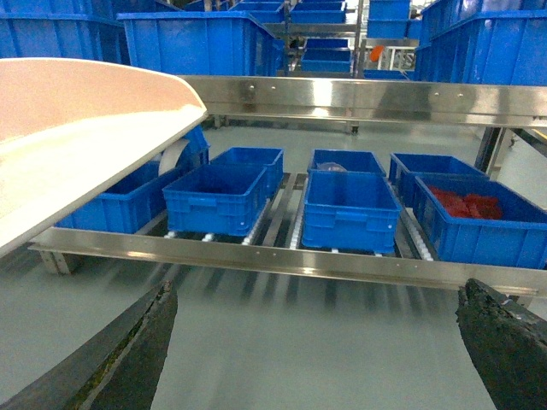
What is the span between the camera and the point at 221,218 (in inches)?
49.98

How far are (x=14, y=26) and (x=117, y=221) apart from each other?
652 millimetres

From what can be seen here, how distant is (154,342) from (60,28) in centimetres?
119.9

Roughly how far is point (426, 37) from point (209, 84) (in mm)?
1096

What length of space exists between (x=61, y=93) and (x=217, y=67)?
71.0 cm

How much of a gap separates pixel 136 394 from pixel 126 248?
130.7 cm

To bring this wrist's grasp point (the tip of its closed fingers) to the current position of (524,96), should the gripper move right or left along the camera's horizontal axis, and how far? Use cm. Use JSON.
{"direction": "right", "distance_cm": 54.5}

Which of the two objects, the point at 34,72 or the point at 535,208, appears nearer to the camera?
the point at 34,72

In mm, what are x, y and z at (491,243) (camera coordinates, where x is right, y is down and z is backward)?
(683, 99, -1086)

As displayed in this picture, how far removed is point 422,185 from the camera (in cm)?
138.4

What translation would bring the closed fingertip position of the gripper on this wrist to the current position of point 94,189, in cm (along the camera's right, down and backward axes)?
(-12.6, -3.8, -11.7)

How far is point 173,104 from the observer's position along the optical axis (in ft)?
1.05

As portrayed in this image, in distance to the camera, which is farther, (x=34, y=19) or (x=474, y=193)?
(x=474, y=193)

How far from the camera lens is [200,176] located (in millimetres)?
1621

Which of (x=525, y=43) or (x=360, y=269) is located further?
(x=360, y=269)

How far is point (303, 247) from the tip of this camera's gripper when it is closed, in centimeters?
119.0

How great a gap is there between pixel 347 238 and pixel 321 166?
26.98 inches

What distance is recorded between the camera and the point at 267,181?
160.4cm

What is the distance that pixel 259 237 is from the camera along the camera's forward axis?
144.5 cm

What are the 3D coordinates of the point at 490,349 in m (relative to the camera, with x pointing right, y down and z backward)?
(0.052, 0.034, -0.084)

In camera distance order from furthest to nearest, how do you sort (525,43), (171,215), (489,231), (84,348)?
(171,215) → (489,231) → (525,43) → (84,348)

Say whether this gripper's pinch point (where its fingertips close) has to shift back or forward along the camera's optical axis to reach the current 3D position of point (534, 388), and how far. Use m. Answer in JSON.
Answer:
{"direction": "back", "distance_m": 0.029}

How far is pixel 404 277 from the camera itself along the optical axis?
1.09 metres

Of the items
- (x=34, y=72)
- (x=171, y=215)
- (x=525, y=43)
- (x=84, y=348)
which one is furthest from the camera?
(x=171, y=215)

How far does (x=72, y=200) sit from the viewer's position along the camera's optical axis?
0.20 meters

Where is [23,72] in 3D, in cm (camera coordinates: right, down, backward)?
(-21.0, -11.7, -28.2)

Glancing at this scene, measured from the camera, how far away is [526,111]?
0.78 meters
